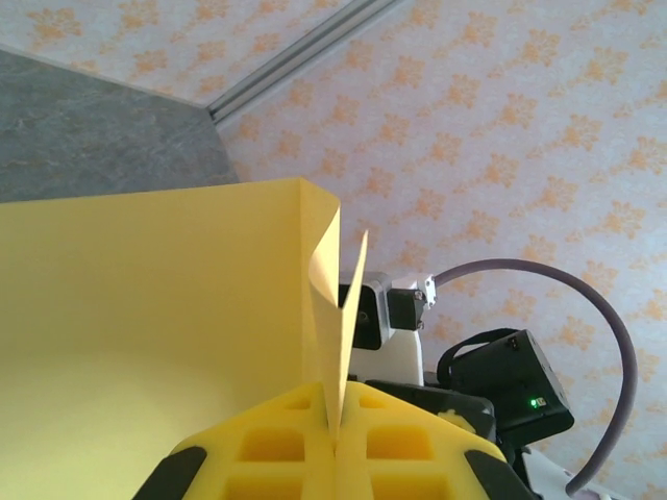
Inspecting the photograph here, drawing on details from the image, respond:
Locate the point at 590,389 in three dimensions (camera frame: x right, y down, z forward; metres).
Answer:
(0.404, 0.213, 0.626)

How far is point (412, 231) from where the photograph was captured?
2.339ft

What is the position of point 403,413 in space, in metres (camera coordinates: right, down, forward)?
(0.014, 0.030, 0.074)

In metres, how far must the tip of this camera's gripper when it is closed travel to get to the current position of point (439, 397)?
0.135

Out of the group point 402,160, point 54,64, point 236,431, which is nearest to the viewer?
point 236,431

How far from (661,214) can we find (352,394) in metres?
0.655

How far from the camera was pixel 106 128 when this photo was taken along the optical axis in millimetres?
518

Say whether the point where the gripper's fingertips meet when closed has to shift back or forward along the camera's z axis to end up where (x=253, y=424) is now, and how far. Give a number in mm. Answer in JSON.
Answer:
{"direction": "back", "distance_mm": 23}

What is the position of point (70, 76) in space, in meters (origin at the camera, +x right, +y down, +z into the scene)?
(-0.318, -0.215, 0.500)

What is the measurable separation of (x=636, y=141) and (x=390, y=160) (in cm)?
35.0

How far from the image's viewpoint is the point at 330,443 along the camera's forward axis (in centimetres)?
6.4

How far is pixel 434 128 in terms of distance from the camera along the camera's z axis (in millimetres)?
679

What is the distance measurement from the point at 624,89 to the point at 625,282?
10.57 inches

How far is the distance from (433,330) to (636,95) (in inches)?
17.71

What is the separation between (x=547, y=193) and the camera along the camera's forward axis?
1.971 ft

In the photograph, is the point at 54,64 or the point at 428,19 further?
the point at 428,19

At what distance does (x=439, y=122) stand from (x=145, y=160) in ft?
1.500

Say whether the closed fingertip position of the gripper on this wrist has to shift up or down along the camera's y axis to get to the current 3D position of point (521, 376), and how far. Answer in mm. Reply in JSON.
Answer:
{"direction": "down", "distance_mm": 45}

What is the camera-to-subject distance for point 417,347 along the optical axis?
0.784 ft

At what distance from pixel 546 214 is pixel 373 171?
0.285 meters

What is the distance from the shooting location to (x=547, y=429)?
265 mm

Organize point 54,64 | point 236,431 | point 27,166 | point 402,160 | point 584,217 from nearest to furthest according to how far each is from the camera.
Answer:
point 236,431 → point 27,166 → point 54,64 → point 584,217 → point 402,160

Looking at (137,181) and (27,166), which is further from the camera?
(137,181)

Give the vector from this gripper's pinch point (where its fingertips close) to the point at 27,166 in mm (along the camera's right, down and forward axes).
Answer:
(-301, -119, 311)

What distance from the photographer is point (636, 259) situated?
22.65 inches

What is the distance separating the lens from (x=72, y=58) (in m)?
0.518

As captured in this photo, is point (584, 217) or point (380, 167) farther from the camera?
point (380, 167)
